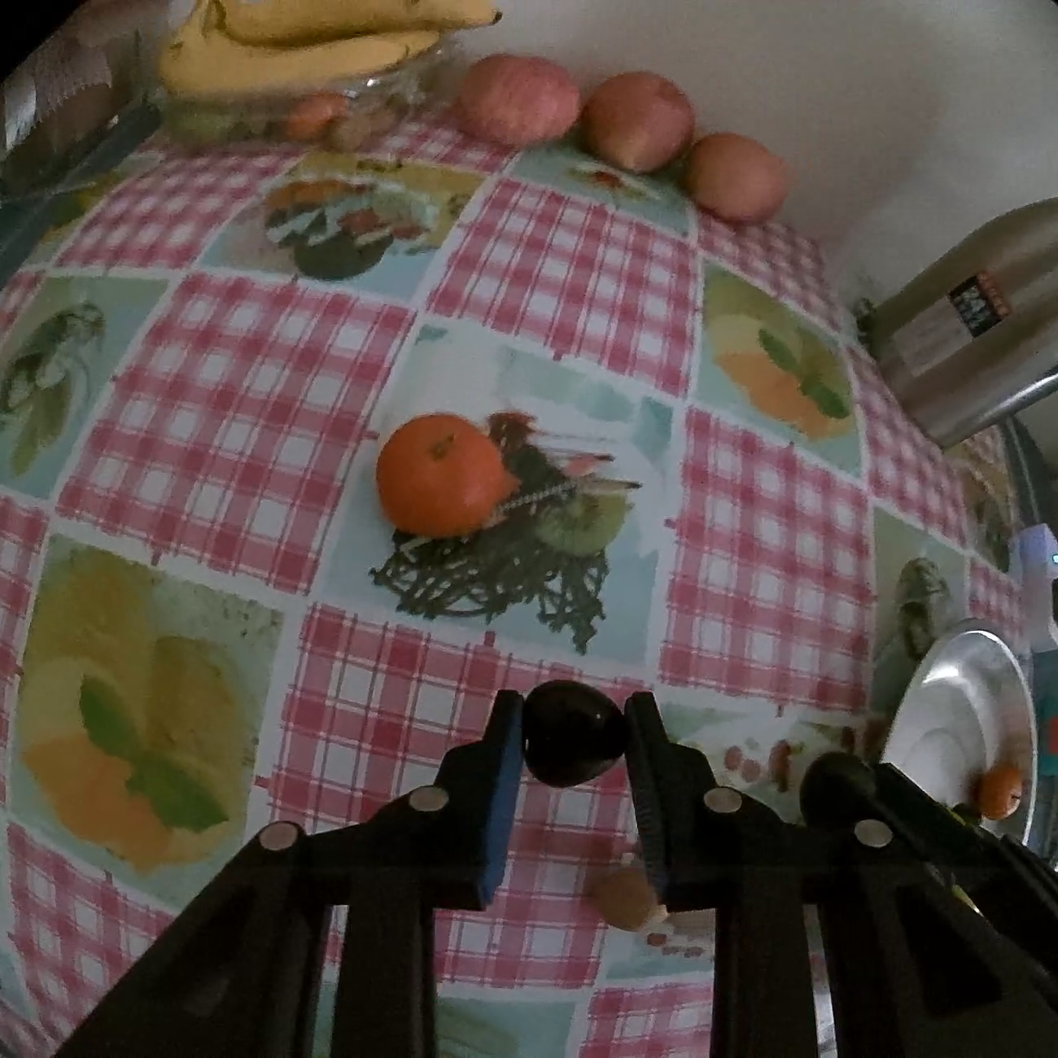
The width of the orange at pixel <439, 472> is 39 mm.
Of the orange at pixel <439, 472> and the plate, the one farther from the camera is the plate.
